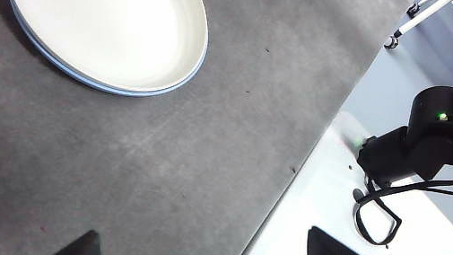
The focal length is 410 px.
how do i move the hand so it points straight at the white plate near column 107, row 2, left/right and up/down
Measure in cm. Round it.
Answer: 10 centimeters left, 6 centimeters up
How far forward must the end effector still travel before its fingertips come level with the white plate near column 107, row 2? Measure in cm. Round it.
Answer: 33 centimeters
